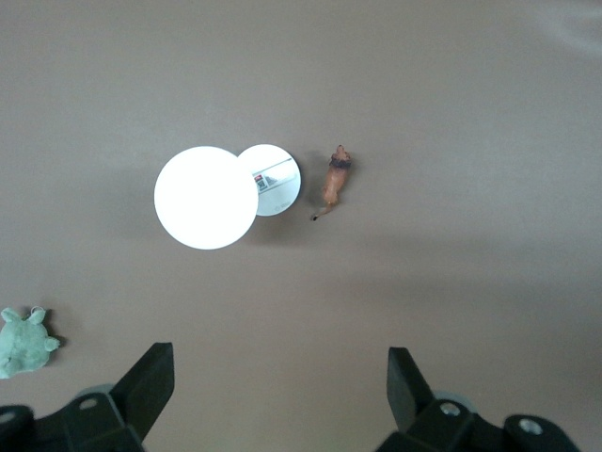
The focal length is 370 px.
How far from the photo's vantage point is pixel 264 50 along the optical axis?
0.612m

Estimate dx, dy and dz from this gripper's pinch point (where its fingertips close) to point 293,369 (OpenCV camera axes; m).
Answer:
(-0.010, 0.197, 0.512)

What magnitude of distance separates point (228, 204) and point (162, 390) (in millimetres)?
298

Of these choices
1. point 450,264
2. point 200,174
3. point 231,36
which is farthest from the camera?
point 450,264

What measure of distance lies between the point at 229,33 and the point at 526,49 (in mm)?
503

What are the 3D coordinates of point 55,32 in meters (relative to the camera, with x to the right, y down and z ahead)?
(-0.418, -0.332, 0.608)

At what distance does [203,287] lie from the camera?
0.659 metres

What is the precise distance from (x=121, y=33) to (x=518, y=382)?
3.095ft

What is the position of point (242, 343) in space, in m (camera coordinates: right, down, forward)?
(-0.114, 0.208, 0.671)

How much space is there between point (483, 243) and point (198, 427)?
2.074 feet

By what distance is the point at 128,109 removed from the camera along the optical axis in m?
0.623

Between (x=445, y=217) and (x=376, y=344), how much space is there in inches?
10.24

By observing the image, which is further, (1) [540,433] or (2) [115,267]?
(2) [115,267]

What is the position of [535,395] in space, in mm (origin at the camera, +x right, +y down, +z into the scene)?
(437, 311, 681)

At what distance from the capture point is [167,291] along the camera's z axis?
66.0 cm

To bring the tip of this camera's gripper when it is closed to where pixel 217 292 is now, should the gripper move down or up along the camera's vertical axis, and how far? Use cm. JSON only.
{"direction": "down", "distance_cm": 5.1}

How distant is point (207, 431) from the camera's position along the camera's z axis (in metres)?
0.691

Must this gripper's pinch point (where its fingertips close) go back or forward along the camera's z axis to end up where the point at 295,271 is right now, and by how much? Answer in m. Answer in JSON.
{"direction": "forward", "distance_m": 0.491}

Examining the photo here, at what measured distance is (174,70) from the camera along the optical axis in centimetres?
61.5

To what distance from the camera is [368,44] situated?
611mm

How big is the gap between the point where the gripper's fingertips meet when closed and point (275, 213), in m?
0.454

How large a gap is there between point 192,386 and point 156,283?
0.206 metres

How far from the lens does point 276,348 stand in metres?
0.671

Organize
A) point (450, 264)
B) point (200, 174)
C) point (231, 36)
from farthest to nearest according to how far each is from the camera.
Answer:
point (450, 264) → point (231, 36) → point (200, 174)

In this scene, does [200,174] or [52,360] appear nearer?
[200,174]

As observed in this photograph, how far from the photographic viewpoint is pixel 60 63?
614 millimetres
